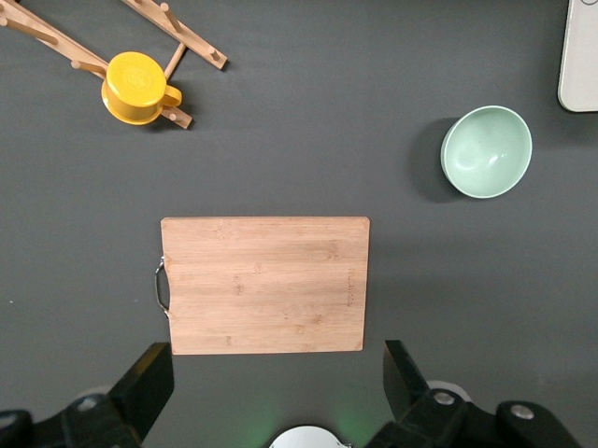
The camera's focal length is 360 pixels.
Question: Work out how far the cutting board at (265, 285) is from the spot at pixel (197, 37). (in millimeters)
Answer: 385 mm.

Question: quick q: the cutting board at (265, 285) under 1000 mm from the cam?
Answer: Yes.

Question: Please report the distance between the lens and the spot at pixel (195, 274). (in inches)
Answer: 23.4 in.

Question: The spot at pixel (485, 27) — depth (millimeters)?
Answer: 544 mm.

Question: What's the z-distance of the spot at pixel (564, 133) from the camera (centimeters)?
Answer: 58.8 cm.

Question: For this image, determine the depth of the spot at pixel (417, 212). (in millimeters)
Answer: 602 mm.

